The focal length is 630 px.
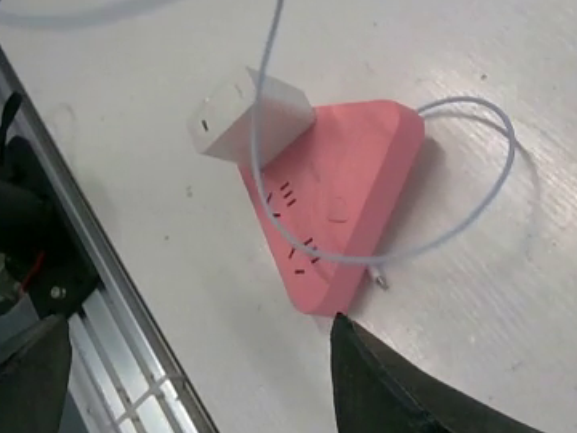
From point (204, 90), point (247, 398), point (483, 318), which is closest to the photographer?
point (483, 318)

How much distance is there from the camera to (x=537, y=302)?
35.3 centimetres

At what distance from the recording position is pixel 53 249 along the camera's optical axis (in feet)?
1.774

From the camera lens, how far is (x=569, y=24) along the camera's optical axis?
0.382m

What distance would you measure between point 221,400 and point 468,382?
0.551ft

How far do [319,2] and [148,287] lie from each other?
25.1 centimetres

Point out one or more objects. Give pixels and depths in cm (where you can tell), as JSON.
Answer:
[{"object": "aluminium rail", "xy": [159, 417], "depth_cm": 45.4}, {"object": "pink strip", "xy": [335, 201], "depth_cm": 38.1}, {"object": "white adapter", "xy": [241, 116], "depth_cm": 36.3}, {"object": "thin pale cable", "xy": [505, 175]}]

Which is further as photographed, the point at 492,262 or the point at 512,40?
the point at 512,40

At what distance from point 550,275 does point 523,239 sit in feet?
0.080

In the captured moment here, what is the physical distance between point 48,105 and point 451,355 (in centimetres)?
45.3

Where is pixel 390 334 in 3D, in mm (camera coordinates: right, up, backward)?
(61, -72, -387)

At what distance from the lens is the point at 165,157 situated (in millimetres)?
515

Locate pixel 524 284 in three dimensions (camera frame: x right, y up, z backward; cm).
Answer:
(12.9, -3.8, -35.9)

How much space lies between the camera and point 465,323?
368mm

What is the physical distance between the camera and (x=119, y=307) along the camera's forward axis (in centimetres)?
49.8

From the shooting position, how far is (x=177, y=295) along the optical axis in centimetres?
47.5

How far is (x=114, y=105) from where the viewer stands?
22.10 inches

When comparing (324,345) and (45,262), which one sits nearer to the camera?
(324,345)
